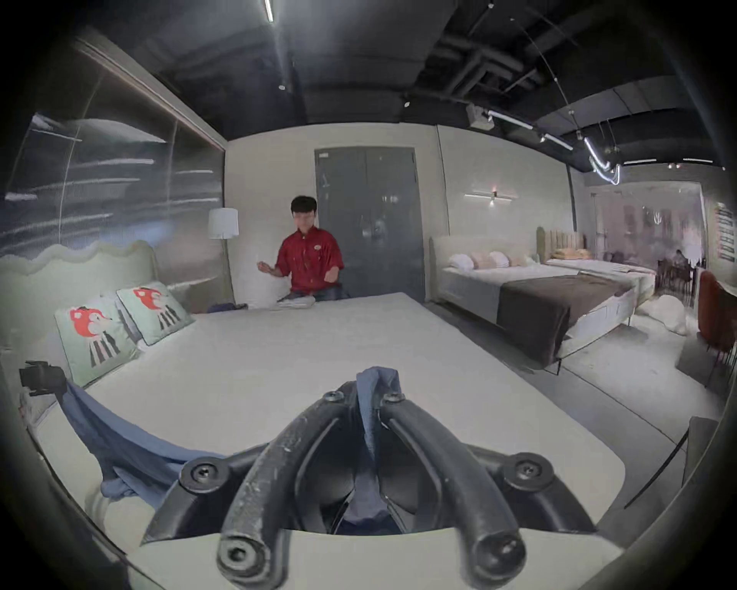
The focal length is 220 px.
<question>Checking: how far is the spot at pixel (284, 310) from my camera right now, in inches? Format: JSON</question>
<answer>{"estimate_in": 50.0}</answer>
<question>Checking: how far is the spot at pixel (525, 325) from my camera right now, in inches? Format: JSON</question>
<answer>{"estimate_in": 51.2}</answer>
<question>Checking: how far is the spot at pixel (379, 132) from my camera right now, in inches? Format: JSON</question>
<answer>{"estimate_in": 103.4}</answer>
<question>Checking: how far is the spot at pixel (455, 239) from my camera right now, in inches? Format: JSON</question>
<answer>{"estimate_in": 113.0}</answer>
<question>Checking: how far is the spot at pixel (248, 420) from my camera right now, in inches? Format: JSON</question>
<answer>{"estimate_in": 14.6}</answer>
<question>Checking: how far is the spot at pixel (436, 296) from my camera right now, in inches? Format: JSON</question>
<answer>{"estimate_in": 119.5}</answer>
